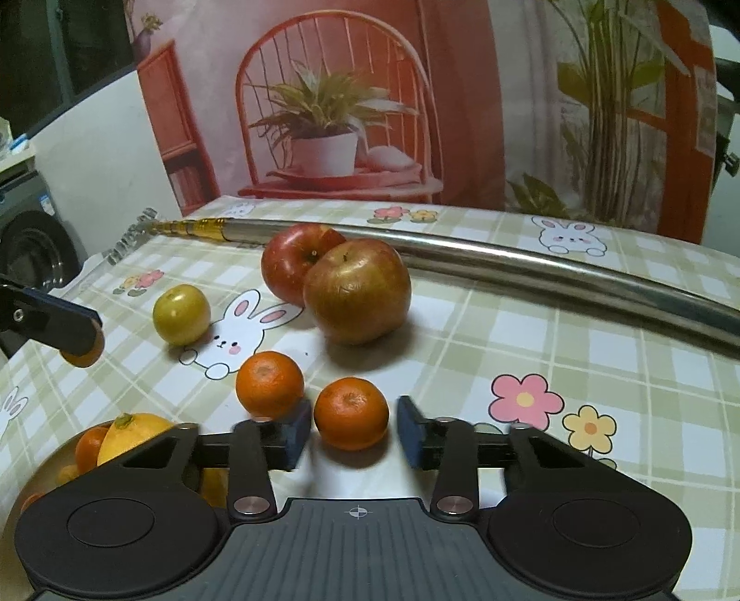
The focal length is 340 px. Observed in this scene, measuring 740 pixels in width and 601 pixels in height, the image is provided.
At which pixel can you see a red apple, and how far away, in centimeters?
[296,263], 22.9 centimeters

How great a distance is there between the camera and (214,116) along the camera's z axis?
0.632 m

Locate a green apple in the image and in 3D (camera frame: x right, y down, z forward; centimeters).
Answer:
(181,313), at (-12.6, -0.9, 23.0)

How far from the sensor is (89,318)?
0.397 ft

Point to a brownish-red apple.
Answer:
(358, 291)

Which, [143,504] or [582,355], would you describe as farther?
[582,355]

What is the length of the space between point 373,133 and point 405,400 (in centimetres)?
55.0

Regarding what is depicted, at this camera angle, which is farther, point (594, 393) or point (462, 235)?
point (462, 235)

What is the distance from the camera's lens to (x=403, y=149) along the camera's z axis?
1.779 feet

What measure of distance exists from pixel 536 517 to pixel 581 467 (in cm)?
2.2

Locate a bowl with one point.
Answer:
[45,469]

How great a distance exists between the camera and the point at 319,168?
24.82 inches

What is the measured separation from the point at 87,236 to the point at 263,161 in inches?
44.02

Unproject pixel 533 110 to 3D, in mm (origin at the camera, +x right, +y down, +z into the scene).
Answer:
(268, -326, 398)

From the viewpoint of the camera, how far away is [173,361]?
0.238 metres

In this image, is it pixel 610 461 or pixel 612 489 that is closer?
pixel 612 489

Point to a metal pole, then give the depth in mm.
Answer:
(532, 272), 214 mm

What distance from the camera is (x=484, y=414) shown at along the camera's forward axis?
0.540ft

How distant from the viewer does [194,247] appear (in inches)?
16.23

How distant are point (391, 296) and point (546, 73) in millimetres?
464

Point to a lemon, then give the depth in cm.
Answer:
(132, 432), 10.8 cm

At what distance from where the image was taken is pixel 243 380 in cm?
17.8

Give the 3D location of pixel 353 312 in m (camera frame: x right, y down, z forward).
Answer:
(-0.002, -0.008, 0.194)
